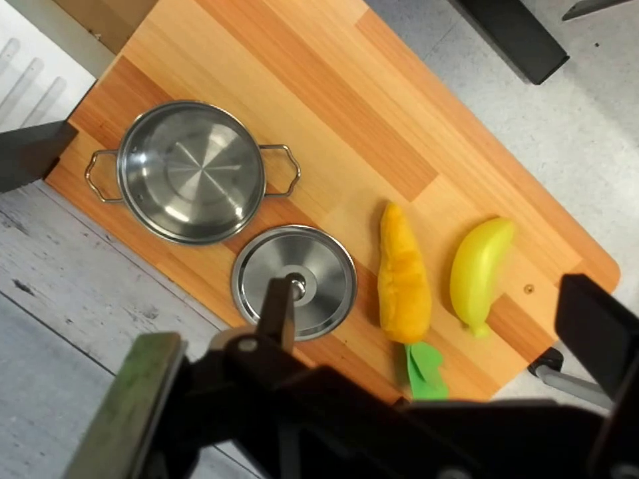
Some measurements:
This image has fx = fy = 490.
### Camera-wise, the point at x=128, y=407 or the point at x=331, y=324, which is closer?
The point at x=128, y=407

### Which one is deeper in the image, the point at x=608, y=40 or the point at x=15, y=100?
The point at x=608, y=40

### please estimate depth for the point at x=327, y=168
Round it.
36 cm

